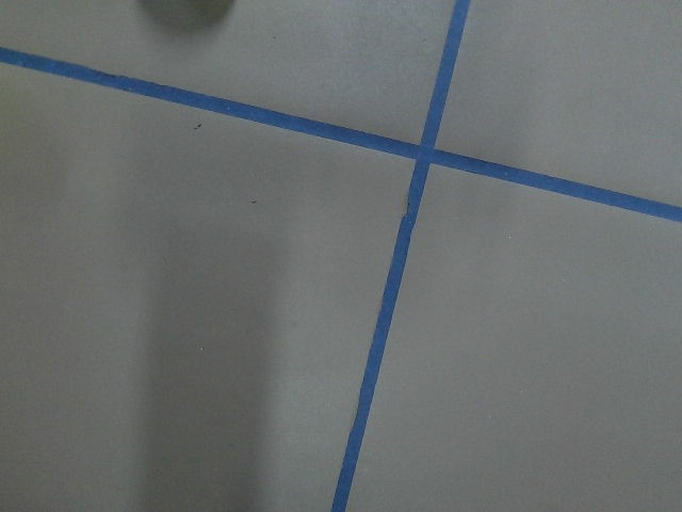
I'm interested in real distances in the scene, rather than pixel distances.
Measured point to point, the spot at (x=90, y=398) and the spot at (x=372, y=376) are 204 mm apart.
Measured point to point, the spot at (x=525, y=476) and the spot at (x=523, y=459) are 13 mm apart.
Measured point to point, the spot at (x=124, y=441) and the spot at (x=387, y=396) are 193 mm apart.
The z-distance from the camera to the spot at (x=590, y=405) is 357 mm.
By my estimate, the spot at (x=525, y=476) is 360 mm from the camera.
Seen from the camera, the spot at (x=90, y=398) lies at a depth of 354 mm.
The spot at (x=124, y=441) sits 356 mm from the camera.
